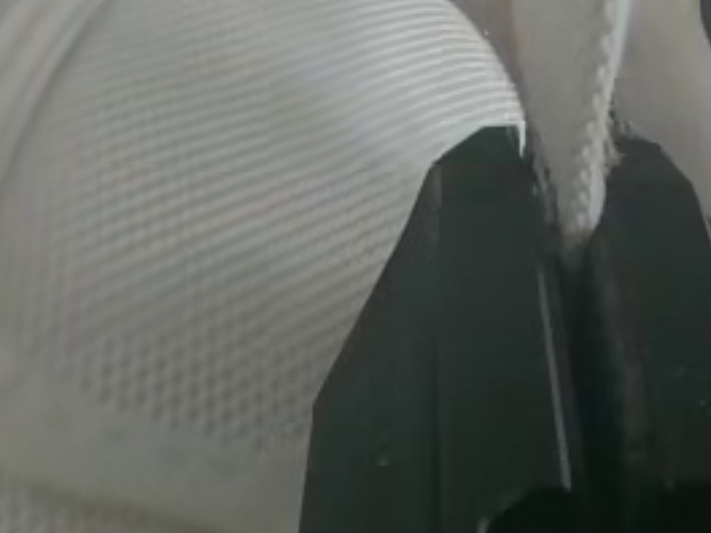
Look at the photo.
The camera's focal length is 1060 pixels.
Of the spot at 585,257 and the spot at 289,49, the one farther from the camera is the spot at 289,49.
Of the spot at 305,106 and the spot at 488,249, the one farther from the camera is the spot at 305,106.
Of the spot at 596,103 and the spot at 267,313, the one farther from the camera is the spot at 267,313.
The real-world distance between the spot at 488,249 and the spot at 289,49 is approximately 0.054 metres.
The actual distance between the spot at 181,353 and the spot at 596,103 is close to 0.044 metres.
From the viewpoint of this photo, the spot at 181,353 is 0.096 metres away.
